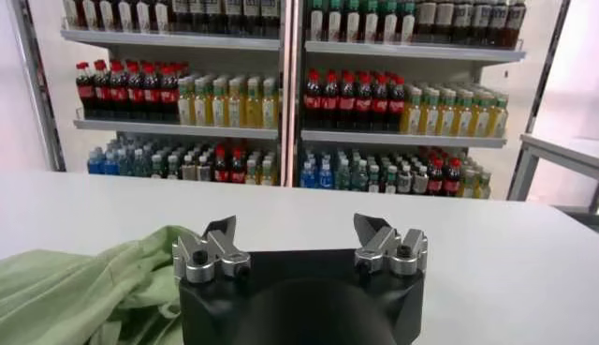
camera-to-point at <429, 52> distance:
1.2m.
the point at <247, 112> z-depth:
1.4m.
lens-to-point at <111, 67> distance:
1.3m.
